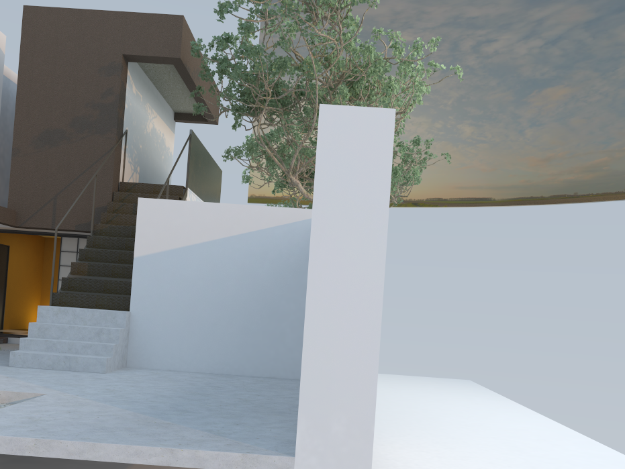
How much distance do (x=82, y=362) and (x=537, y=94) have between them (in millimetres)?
17322

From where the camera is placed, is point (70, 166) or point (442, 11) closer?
point (70, 166)

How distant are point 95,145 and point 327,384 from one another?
313 inches

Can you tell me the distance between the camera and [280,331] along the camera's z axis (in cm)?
768

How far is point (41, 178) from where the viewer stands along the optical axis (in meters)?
10.2

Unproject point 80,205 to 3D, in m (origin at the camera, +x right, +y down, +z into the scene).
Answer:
(-3.92, -0.48, 10.12)

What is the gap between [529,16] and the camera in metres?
20.3

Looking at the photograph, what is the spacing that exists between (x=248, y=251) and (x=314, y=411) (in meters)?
4.36

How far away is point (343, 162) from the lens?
3.83 m

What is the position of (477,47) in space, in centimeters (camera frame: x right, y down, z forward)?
(564, -632, 2101)

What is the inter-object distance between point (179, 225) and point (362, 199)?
15.0 feet

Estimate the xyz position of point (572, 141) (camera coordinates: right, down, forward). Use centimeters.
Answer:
(810, -288, 1882)

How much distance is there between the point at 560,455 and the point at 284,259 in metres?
4.43

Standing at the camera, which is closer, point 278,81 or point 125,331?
point 125,331

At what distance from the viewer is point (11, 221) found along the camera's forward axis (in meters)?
9.96

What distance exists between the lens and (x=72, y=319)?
7587mm

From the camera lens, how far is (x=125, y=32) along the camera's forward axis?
10470mm

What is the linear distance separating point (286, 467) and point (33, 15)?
9.77 metres

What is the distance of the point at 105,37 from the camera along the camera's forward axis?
1047 centimetres

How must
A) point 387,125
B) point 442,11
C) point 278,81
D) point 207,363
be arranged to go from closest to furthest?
point 387,125 → point 207,363 → point 278,81 → point 442,11

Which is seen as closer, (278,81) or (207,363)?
(207,363)

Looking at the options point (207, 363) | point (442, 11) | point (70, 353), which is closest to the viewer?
point (70, 353)

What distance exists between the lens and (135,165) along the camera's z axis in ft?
37.2
